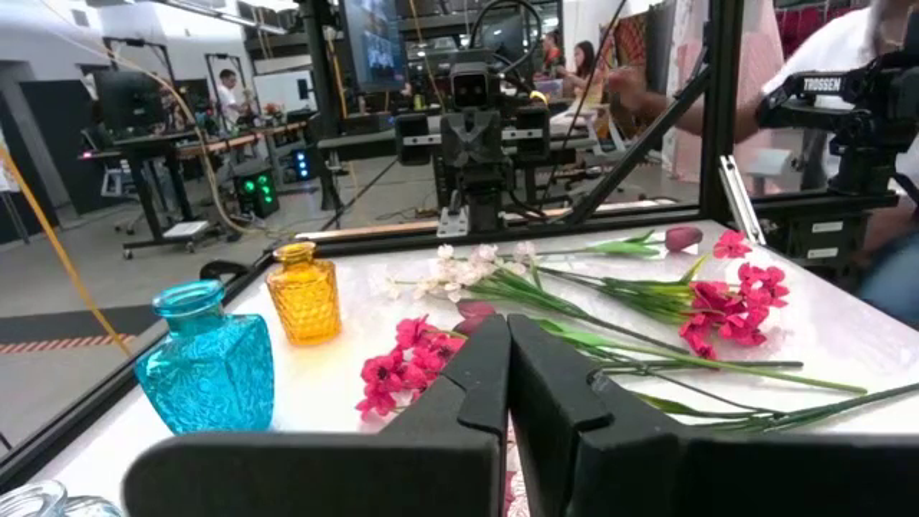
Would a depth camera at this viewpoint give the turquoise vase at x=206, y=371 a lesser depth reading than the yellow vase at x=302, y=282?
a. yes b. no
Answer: a
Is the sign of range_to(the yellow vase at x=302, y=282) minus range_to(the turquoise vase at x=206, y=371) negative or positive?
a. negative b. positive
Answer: b
